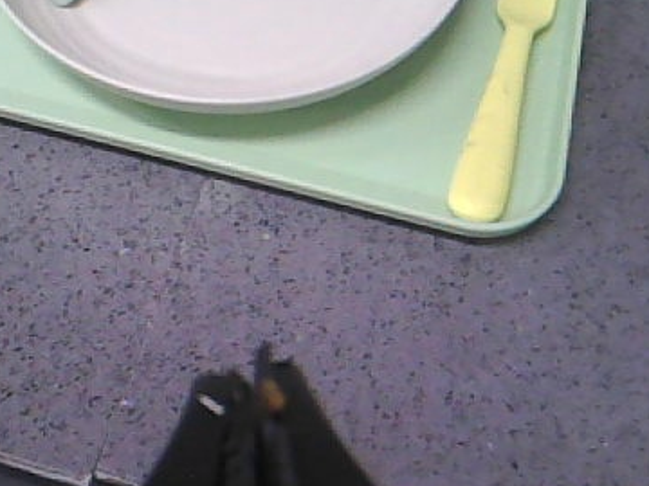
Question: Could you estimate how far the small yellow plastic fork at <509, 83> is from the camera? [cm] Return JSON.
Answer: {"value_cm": 38.3}

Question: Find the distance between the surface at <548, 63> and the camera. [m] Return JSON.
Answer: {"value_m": 0.400}

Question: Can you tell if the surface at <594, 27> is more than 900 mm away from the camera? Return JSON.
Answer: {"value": false}

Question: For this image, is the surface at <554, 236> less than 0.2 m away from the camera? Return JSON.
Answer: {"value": false}

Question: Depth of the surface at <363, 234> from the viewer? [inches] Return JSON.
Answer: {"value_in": 13.9}

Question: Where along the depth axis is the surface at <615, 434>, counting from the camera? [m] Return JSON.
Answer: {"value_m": 0.323}

